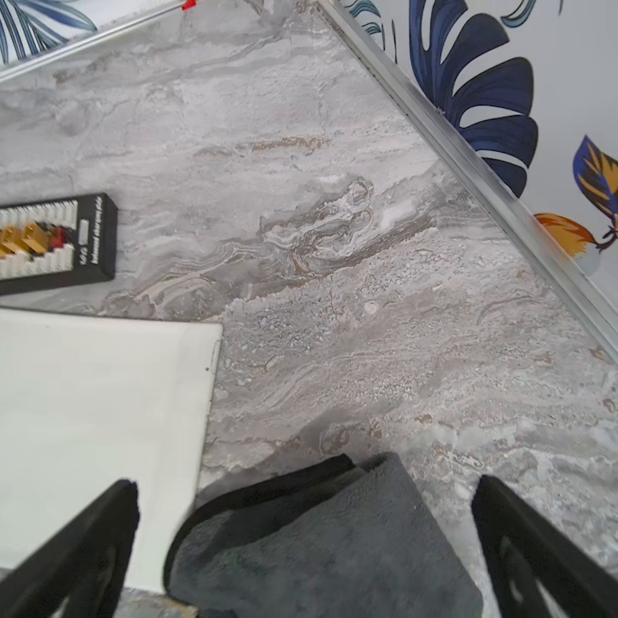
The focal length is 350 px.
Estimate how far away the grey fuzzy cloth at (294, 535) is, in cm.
21.5
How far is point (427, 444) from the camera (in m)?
0.233
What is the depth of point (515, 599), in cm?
8.1
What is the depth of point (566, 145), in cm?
25.9
